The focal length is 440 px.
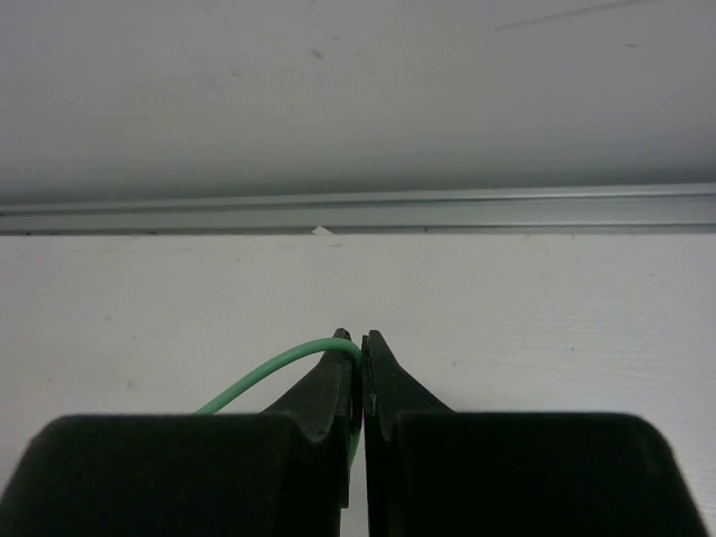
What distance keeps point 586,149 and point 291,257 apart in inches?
10.95

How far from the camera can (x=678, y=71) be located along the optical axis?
0.287 metres

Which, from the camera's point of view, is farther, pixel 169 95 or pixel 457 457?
pixel 169 95

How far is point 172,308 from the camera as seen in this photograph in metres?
0.428

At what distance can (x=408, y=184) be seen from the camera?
0.443 m

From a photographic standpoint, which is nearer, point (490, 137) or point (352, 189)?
point (490, 137)

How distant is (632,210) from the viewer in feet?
1.194

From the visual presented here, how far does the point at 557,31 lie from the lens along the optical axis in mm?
278

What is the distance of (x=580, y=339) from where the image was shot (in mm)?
320

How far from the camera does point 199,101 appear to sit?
1.275ft

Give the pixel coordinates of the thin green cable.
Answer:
(260, 371)

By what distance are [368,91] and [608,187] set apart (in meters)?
0.226

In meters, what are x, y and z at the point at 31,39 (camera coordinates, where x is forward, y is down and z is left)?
(0.355, -0.193, 0.269)

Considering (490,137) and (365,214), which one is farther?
(365,214)

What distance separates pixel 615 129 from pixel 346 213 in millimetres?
246

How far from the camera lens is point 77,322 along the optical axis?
17.77 inches

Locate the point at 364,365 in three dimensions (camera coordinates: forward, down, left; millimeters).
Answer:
(108, 22, -1)

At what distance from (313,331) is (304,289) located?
43 mm
